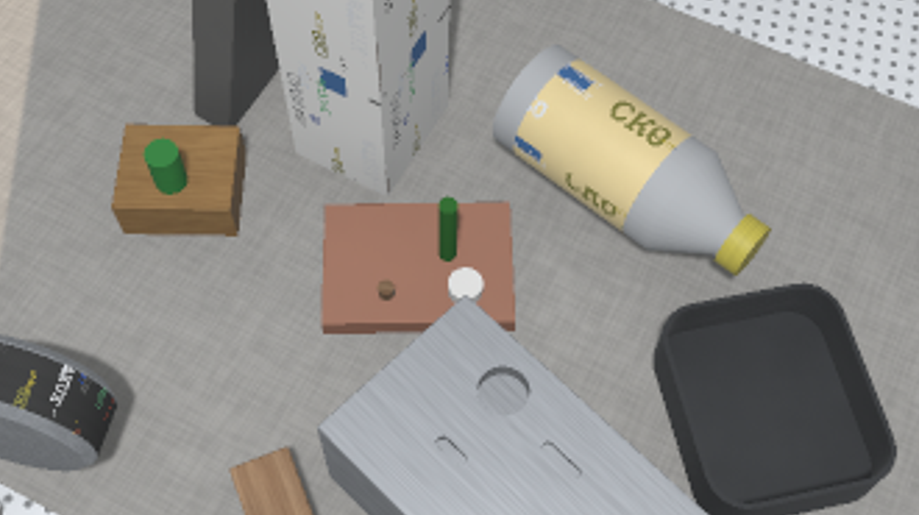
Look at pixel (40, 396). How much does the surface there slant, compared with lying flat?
35 deg
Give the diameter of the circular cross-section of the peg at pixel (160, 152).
0.7 in
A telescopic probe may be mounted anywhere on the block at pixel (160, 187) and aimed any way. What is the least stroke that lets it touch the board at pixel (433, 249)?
1.8 in
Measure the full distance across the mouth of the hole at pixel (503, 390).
0.9 in
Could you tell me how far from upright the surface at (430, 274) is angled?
89 deg
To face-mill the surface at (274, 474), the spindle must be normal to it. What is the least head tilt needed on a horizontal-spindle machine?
90 deg
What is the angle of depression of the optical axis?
62 deg
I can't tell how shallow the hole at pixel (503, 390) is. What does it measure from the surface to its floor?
0.4 in
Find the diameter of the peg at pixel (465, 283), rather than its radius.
0.7 in
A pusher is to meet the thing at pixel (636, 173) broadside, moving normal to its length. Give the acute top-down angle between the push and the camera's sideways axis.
51 deg
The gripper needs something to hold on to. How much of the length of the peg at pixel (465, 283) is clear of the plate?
0.3 in
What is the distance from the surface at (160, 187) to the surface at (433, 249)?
5.6 in
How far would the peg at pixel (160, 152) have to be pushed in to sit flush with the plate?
1.0 in
